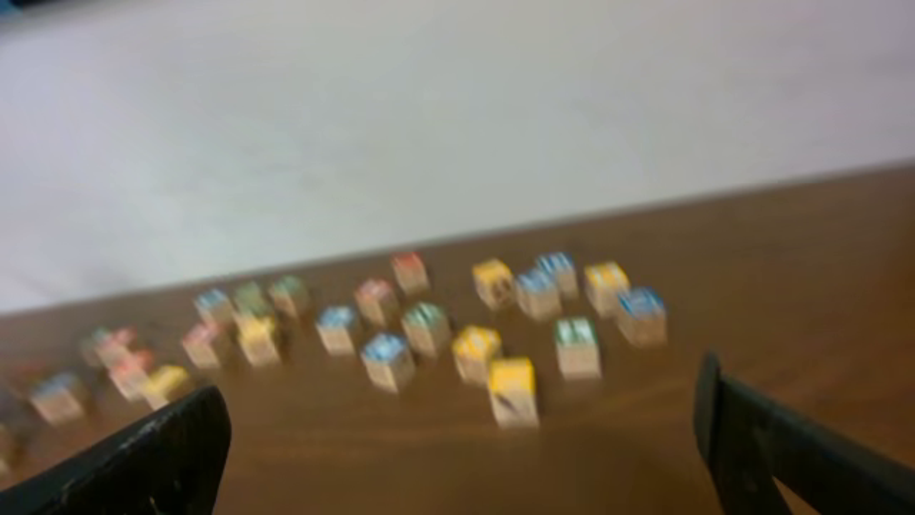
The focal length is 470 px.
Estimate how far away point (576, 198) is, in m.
0.61
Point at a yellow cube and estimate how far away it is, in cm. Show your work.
Location: (493, 279)
Edges: (489, 260), (500, 306)
Span in pixels = √((500 − 489)² + (306 − 260)²) = 47 px
Physical span ≈ 4.9 cm
Depth = focal length × physical span / span in pixels = 470 × 4.9 / 47 = 49.0 cm
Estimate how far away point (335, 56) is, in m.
0.54
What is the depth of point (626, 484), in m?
0.28
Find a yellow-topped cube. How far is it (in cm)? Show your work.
Location: (509, 371)
Edges: (491, 375), (533, 375)
Span in pixels = 533 − 491 = 42 px
Physical span ≈ 3.1 cm
Depth = focal length × physical span / span in pixels = 470 × 3.1 / 42 = 34.7 cm
